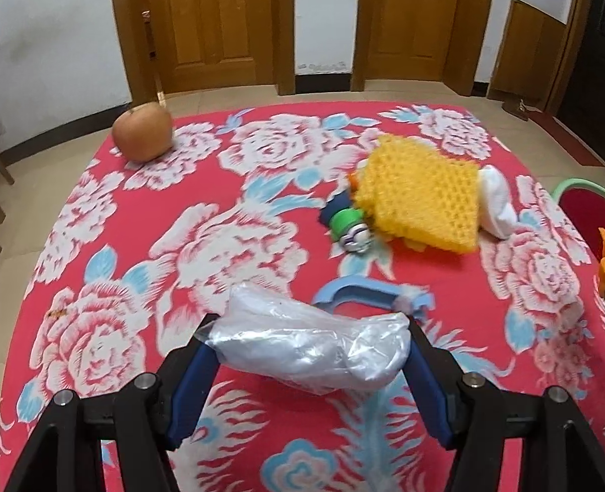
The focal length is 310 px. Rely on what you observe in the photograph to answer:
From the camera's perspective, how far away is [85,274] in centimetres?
20.7

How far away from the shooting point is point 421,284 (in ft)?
0.666

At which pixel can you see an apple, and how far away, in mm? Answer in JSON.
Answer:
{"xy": [141, 131], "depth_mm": 271}

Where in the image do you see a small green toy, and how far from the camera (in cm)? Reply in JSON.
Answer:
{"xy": [349, 228], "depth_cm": 21.3}

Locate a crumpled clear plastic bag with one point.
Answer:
(307, 346)

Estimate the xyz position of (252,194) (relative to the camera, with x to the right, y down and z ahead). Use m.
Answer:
(-0.044, -0.045, 0.265)

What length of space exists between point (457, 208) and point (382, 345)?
0.144 metres

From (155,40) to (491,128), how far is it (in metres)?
2.219

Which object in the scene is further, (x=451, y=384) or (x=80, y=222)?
(x=80, y=222)

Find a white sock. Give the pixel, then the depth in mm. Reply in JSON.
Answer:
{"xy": [497, 204], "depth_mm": 205}

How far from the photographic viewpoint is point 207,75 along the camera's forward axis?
5.687ft

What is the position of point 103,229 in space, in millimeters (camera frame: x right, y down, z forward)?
(-183, -14, 241)

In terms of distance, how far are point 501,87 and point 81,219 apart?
2676mm

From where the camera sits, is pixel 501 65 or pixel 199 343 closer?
pixel 199 343

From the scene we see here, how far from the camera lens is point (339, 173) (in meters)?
0.283

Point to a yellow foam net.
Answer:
(419, 198)

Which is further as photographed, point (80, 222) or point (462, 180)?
point (80, 222)

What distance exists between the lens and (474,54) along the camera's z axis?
161.7 cm

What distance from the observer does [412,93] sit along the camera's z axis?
179.1 centimetres

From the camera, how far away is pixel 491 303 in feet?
0.624

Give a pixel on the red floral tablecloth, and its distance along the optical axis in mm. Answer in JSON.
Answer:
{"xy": [197, 234], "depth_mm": 235}

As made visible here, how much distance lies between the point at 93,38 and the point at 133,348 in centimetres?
185.3

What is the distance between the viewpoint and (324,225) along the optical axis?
237 millimetres
